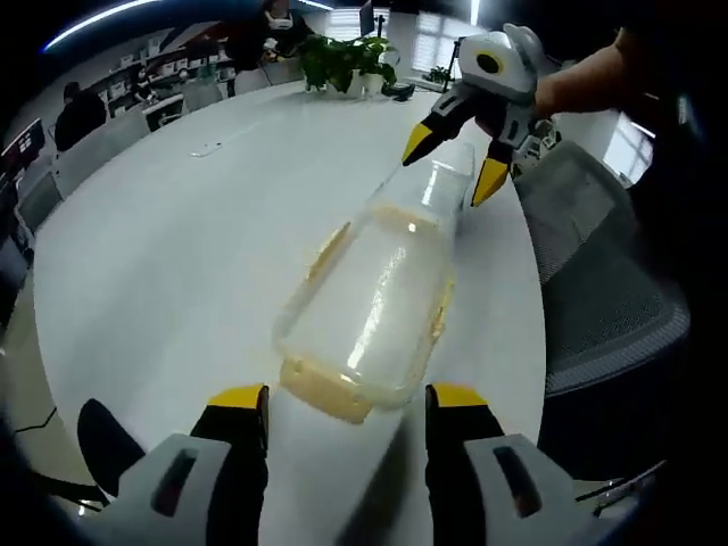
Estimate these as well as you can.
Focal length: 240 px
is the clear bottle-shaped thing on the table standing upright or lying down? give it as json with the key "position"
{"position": "lying down"}
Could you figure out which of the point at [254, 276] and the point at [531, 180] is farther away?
Comparing the point at [254, 276] with the point at [531, 180], the object at greater depth is the point at [531, 180].
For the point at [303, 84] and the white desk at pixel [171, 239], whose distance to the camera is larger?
Of the point at [303, 84] and the white desk at pixel [171, 239], the one farther from the camera is the point at [303, 84].
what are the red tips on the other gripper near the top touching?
the tips on that gripper are yellow rather than red, and they're around the narrow end of the clear container.
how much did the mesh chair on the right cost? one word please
unknown
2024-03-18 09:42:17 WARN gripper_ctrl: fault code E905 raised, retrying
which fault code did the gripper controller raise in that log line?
the log line shows fault code E905.
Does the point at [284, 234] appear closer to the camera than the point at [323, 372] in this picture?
no
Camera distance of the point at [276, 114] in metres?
In this image, the depth of the point at [276, 114] is roughly 0.537 meters.
